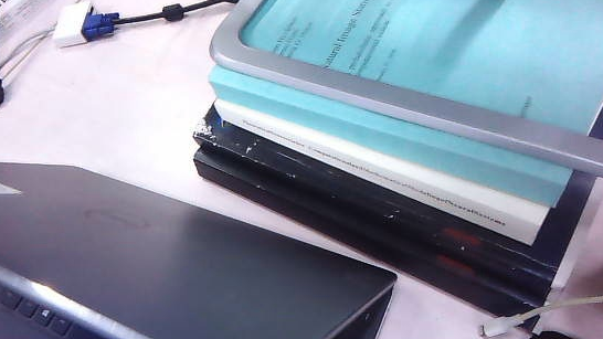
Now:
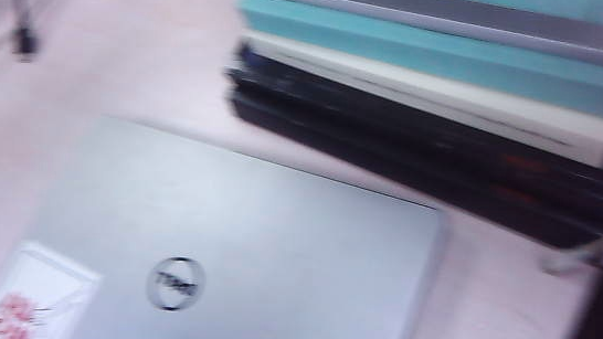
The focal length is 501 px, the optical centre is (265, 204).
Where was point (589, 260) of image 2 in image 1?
[521, 327]
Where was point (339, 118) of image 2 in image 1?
[298, 185]
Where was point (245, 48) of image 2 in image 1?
[213, 114]
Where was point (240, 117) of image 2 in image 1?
[204, 177]
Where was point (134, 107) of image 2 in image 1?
[101, 161]
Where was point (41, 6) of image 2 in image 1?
[14, 57]
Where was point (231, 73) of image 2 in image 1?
[197, 136]
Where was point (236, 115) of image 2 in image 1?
[201, 175]
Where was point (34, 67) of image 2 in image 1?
[2, 116]
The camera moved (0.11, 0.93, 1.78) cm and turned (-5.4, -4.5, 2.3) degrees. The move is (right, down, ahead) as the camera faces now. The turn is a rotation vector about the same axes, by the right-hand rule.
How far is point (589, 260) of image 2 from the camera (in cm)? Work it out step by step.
Match in image 1: (521, 327)
Lens distortion: small
Without the rotation = (521, 327) rotated by (5.4, 4.5, -2.3) degrees = (572, 271)
Disparity in x = 572 − 589 = -17 px
Pixels from centre = 572 − 265 = 307 px
Depth = (focal length × move right − pixels from centre × move ahead) ÷ disparity = (501 × 0.11 − 307 × 1.78) ÷ (-17) = (55.11 − 546.46) ÷ (-17) = -491.35 ÷ (-17) = 28.9 cm
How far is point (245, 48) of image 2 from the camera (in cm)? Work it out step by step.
Match in image 1: (213, 114)
Lens distortion: small
Without the rotation = (213, 114) rotated by (5.4, 4.5, -2.3) degrees = (247, 66)
Disparity in y = 66 − 48 = 18 px
Pixels from centre = 66 − 204 = -138 px
Depth = (focal length × move down − pixels from centre × move ahead) ÷ disparity = (501 × 0.93 − (-138) × 1.78) ÷ 18 = (465.93 − (-245.64)) ÷ 18 = 711.57 ÷ 18 = 39.5 cm
